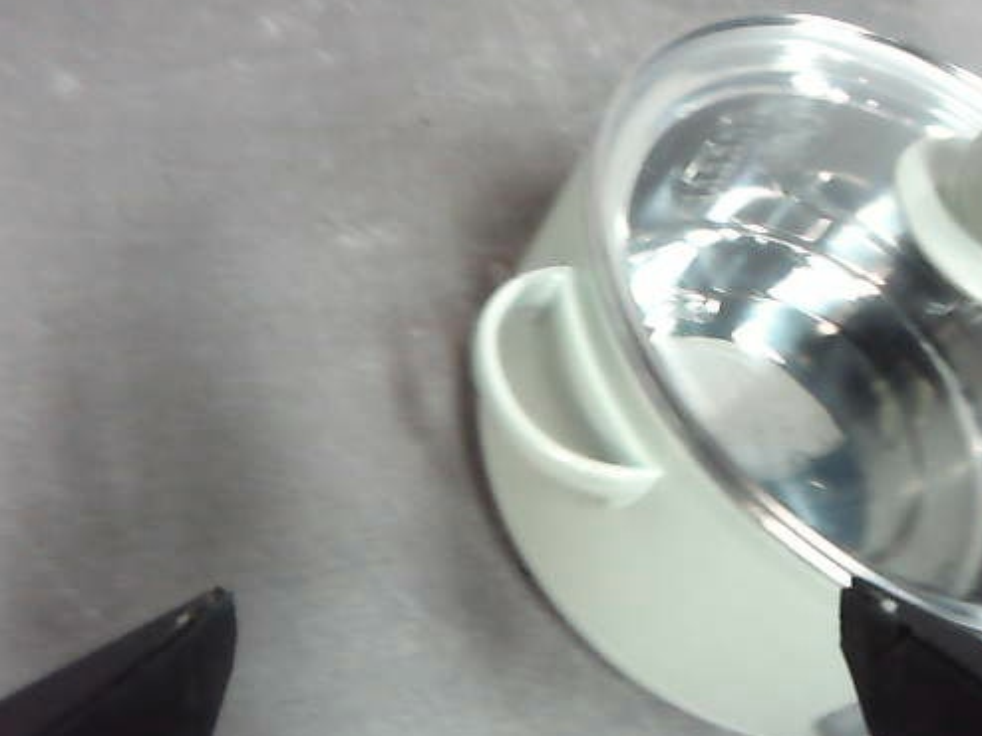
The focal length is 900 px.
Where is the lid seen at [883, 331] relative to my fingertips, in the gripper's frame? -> Right 15.5 cm, then down 2.9 cm, then forward 28.5 cm.
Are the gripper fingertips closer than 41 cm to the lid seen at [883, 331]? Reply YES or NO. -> YES.
